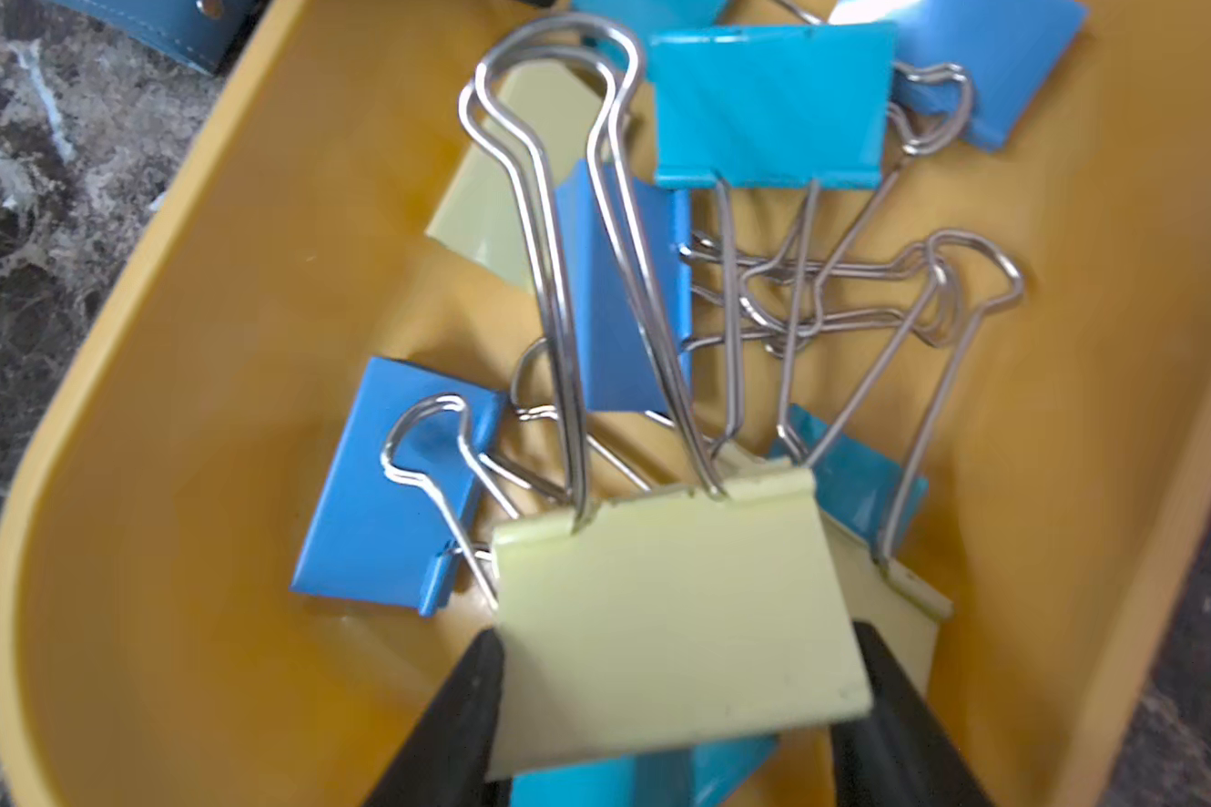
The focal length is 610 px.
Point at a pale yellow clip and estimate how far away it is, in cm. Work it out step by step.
Location: (672, 582)
Edge pixels: (503, 644), (842, 587)
Apparent span = sqrt((842 - 503)**2 + (644 - 587)**2) = 344 px
Physical span ~ 5.0 cm
Depth = focal length * physical span / apparent span = 610 * 5.0 / 344 = 8.9 cm
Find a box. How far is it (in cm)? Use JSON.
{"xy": [171, 336], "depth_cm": 11.2}
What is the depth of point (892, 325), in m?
0.15
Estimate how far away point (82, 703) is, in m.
0.10
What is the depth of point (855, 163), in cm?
13.7
